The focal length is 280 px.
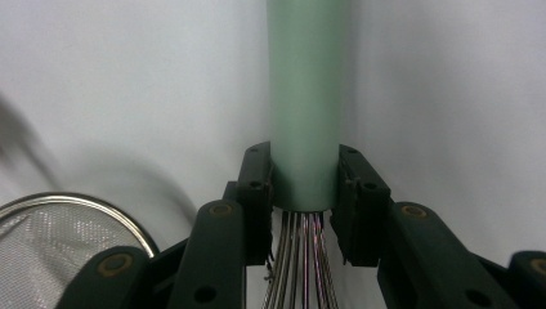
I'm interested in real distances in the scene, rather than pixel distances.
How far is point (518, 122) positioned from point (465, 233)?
49 mm

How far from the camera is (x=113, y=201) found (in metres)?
0.11

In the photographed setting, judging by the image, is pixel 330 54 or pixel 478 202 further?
pixel 478 202

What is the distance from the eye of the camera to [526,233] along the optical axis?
11.7 centimetres

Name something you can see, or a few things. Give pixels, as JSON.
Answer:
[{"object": "mint-green-handled wire whisk", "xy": [308, 97]}]

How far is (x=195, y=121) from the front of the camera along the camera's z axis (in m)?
0.11

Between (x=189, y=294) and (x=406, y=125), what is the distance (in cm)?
9.6

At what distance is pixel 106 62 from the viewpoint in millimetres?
103

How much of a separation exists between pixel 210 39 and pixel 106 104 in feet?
0.15

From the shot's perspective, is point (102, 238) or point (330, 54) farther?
point (102, 238)

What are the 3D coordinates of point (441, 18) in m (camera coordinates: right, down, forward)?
(0.062, -0.050, 0.102)

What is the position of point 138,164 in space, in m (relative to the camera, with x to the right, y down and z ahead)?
(-0.053, 0.004, 0.110)

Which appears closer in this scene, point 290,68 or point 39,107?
point 290,68

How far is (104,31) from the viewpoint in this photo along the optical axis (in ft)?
0.33

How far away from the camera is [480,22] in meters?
0.10

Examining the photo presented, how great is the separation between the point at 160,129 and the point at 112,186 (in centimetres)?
3.1

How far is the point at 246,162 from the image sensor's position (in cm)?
9.0

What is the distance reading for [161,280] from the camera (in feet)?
0.21
